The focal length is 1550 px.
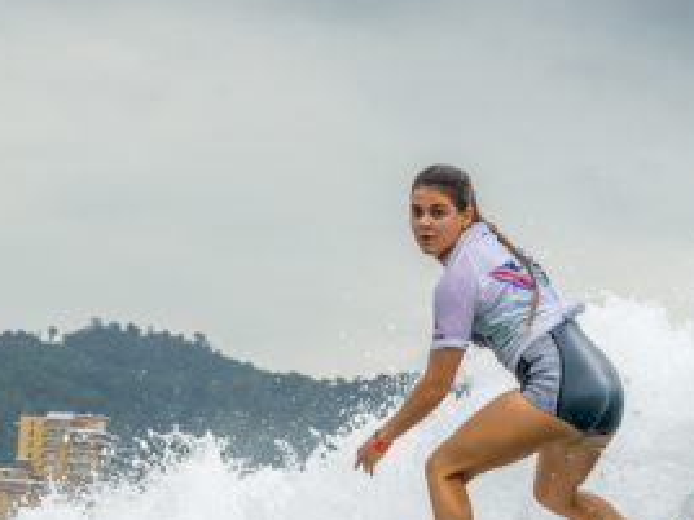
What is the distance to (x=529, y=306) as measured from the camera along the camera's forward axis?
7082 millimetres

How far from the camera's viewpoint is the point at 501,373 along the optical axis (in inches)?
491

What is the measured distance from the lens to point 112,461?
45.6 feet

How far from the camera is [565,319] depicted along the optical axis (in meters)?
7.17

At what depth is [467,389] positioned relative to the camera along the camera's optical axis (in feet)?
40.2

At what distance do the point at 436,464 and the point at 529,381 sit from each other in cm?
56

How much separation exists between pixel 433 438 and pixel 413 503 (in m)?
0.84

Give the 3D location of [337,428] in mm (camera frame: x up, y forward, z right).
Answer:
(-1264, 11661, -71)

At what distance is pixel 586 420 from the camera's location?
7.03 meters

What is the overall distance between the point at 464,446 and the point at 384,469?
4.24 meters

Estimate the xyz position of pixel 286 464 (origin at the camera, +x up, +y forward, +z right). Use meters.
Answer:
(-1.52, 11.51, -0.45)

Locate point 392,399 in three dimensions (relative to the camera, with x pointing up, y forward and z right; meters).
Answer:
(-1.10, 12.22, 0.35)

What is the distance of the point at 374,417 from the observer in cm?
1154

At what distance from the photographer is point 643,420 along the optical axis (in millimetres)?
11029

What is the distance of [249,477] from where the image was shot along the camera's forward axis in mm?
11450
